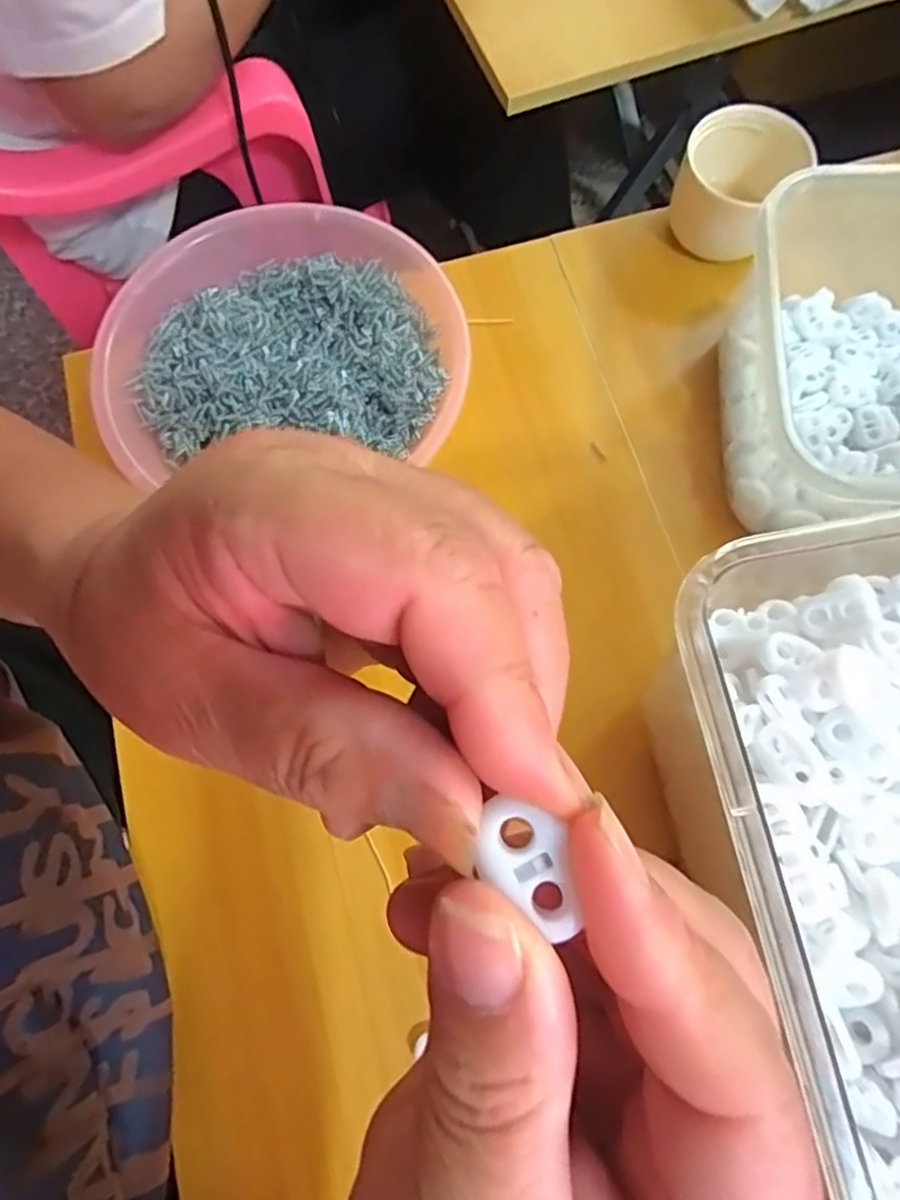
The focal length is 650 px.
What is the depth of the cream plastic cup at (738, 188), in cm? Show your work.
Opposite edges: (783, 112), (685, 250)
Actual size ~ 9.7 cm
Apparent size = sqrt((783 - 685)**2 + (250 - 112)**2) = 169 px
Depth = focal length * actual size / apparent size = 650 * 9.7 / 169 = 37.3 cm
